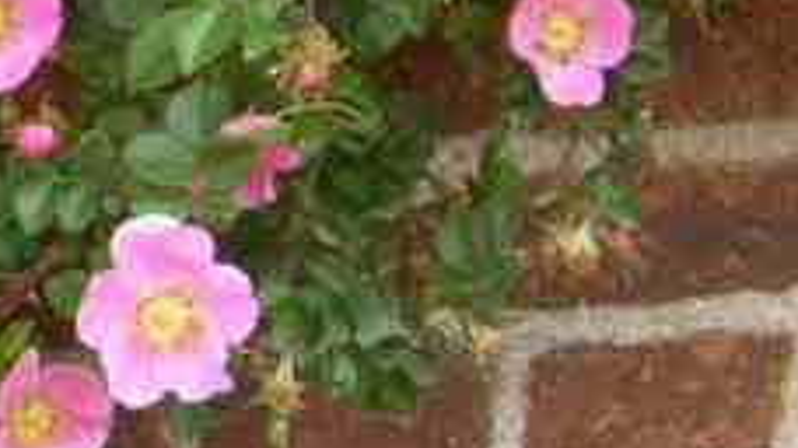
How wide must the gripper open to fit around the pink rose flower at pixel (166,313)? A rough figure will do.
5 cm
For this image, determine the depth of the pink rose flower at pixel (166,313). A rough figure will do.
92 cm
